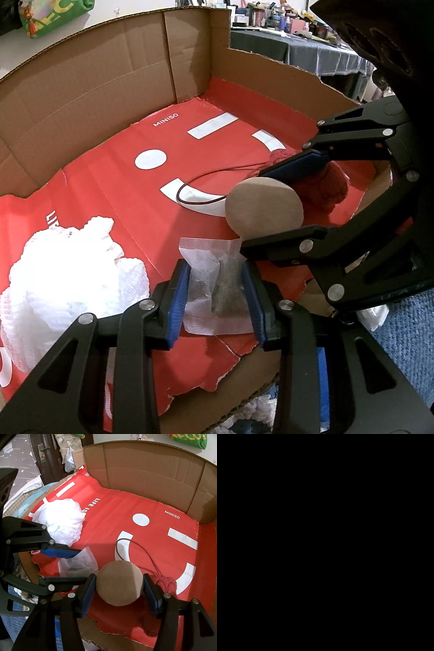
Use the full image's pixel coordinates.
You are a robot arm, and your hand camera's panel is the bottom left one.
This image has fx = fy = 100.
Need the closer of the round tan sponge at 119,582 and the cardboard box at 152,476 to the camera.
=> the round tan sponge
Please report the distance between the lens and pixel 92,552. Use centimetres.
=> roughly 15.2 centimetres
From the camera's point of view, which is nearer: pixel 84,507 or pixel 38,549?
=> pixel 38,549
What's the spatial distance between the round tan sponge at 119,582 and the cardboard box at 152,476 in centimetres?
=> roughly 20.5 centimetres
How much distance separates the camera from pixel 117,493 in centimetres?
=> roughly 23.7 centimetres
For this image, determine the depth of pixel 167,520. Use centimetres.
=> roughly 17.2 centimetres
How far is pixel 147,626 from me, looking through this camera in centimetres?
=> roughly 7.1 centimetres
